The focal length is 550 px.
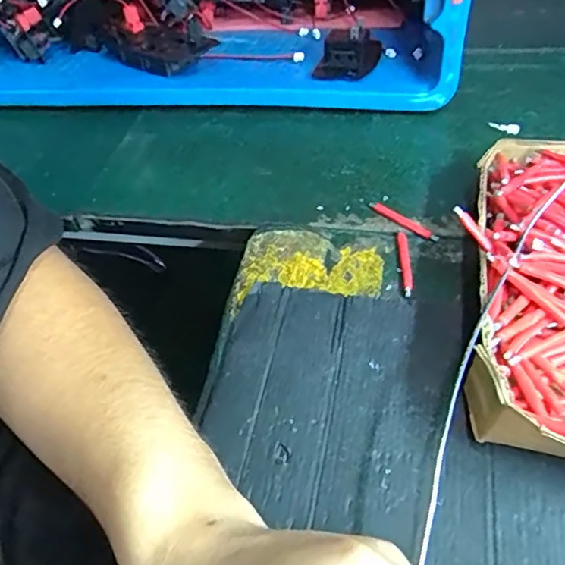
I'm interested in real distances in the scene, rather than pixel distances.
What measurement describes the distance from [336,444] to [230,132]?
12.44 inches

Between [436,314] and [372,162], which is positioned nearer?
[436,314]

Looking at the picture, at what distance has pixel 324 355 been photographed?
318mm

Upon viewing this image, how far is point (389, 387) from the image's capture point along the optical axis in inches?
11.82

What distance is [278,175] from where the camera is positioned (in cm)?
45.2

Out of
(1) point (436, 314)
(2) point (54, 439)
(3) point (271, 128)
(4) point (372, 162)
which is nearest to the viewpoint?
(2) point (54, 439)

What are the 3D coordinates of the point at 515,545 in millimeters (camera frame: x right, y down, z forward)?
(101, 114, 240)

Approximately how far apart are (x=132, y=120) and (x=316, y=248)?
10.32 inches

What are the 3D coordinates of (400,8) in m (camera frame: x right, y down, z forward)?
(0.126, -0.292, 0.600)

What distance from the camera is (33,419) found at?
27.4 centimetres

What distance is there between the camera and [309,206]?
42.0cm

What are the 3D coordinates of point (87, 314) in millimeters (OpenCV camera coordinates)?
(-106, 17, 299)

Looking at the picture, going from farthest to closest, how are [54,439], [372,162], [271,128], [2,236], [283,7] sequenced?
[283,7], [271,128], [372,162], [2,236], [54,439]

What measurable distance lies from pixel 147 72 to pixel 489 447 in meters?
0.476

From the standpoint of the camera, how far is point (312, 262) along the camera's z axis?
0.373 m

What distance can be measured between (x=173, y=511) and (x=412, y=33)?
0.532 metres

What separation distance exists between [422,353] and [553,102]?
308 mm

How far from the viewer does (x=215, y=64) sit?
55.8cm

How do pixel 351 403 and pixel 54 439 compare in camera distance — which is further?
pixel 351 403

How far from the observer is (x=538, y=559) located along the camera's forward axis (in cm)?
23.5

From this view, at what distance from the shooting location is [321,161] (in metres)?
0.463

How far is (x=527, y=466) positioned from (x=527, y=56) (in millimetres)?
421

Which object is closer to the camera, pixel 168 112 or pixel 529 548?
pixel 529 548
